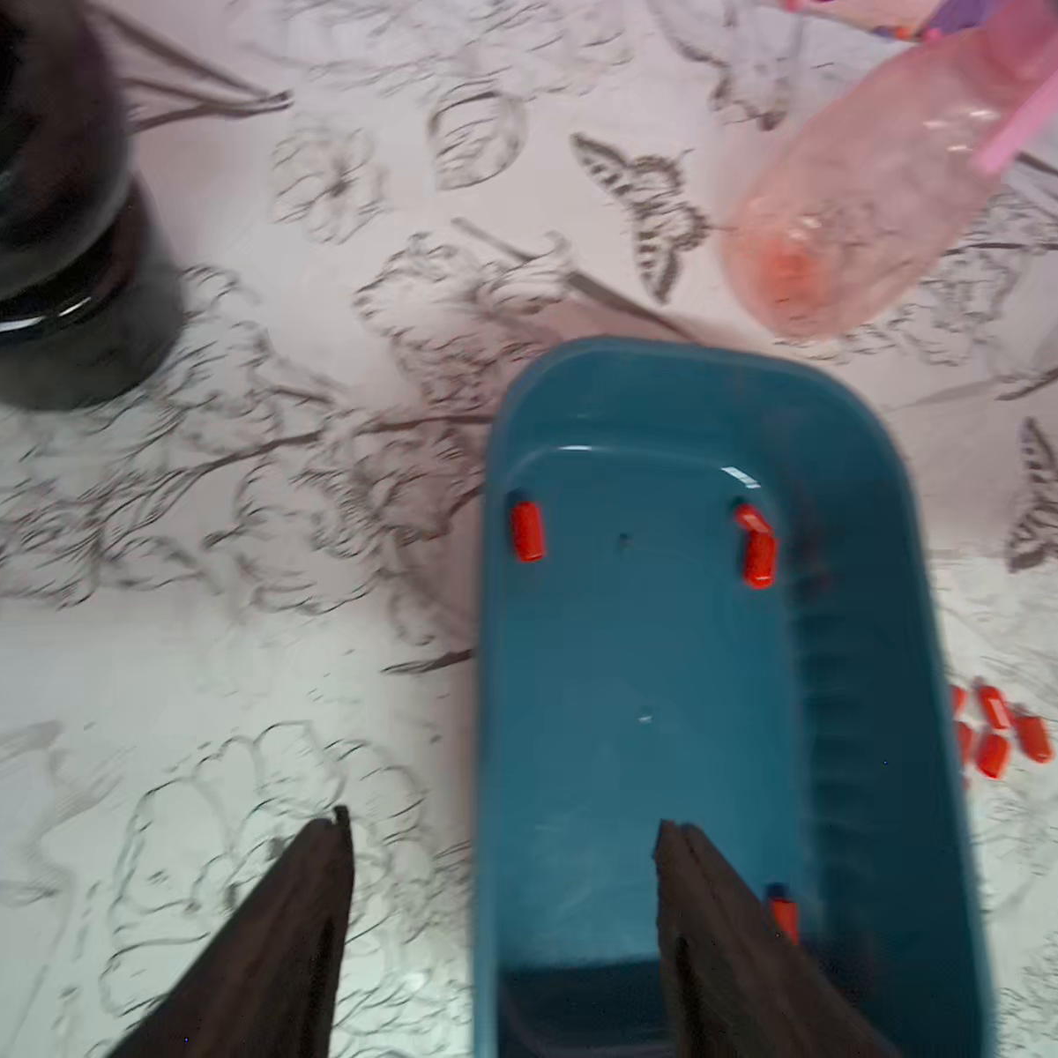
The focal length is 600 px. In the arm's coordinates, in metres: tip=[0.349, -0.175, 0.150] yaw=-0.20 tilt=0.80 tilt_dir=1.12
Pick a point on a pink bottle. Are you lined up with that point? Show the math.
Pink bottle: at (920, 100)
Spot straight below the gripper: (419, 776)
Error right in the picture: about 0.156 m
Error up in the picture: about 0.214 m
Picture right, in the arm's axes = (cos(yaw), sin(yaw)) = (cos(-0.20), sin(-0.20)) = (0.980, -0.199)
Picture up, in the arm's axes = (-sin(yaw), cos(yaw)) = (0.199, 0.980)
Move = error right * picture right + error up * picture up = 0.156 * (0.980, -0.199) + 0.214 * (0.199, 0.980) = (0.195, 0.179) m
New position = tip + move = (0.349, -0.175) + (0.195, 0.179) = (0.544, 0.004) m
Distance to move = sqrt(0.195^2 + 0.179^2) = 0.265 m
Lined up (within 0.02 m)? 0.265 >= 0.02, so no
